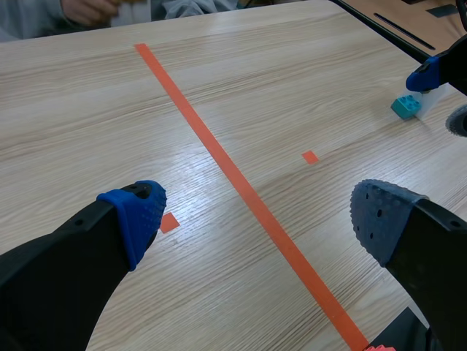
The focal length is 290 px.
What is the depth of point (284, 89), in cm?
48.8
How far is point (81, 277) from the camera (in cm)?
7.6
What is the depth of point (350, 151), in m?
0.429
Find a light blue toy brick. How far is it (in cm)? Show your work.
Pixel: (406, 106)
Endpoints: (397, 97), (414, 114)
Size in pixels = sqrt((414 - 397)^2 + (114 - 97)^2) = 24 px
True size: about 4.0 cm
Depth = focal length * true size / size in pixels = 290 * 4.0 / 24 = 48.3 cm
